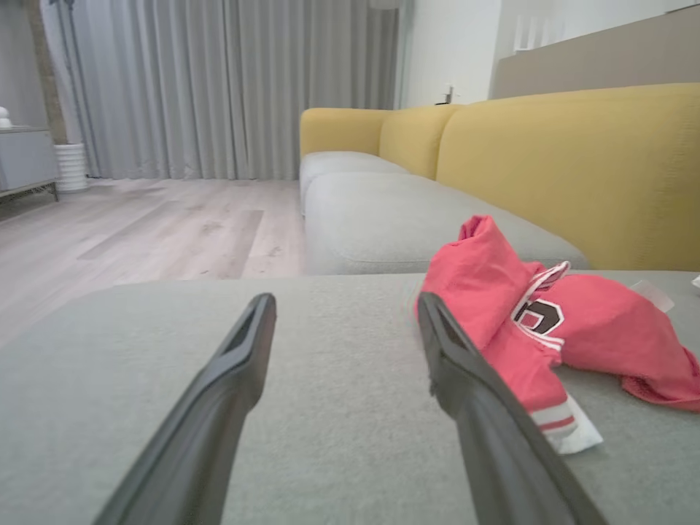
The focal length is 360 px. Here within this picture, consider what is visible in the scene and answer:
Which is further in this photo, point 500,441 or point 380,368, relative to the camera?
point 380,368

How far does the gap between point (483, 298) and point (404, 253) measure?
0.390 meters

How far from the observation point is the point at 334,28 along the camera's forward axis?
3330 mm

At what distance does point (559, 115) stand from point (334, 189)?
0.669 meters

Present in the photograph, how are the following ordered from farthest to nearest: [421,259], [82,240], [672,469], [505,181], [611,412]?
[82,240]
[505,181]
[421,259]
[611,412]
[672,469]

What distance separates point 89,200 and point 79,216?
0.524 meters

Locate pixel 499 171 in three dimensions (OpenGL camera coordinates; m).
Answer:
(0.483, 0.293, -1.159)

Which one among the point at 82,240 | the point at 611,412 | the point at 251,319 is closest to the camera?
the point at 251,319

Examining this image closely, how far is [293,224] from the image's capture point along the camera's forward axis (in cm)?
210.4

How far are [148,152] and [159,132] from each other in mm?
228

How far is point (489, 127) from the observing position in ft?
4.048

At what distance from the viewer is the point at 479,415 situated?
0.067m

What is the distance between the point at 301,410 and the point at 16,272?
1.675 meters

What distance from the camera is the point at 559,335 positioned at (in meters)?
0.267

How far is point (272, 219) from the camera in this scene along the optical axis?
2183 millimetres

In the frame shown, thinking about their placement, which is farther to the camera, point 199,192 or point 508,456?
point 199,192

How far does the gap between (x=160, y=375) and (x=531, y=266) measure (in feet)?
1.131

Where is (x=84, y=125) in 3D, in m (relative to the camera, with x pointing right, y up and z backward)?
(-2.491, 1.293, -3.277)

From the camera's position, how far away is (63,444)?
0.211m

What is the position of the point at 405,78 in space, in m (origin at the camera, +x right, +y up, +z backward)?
(0.497, 1.644, -3.226)

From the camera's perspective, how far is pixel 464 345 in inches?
3.29

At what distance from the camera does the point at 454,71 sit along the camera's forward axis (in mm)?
2209

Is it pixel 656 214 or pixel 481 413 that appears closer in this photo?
pixel 481 413
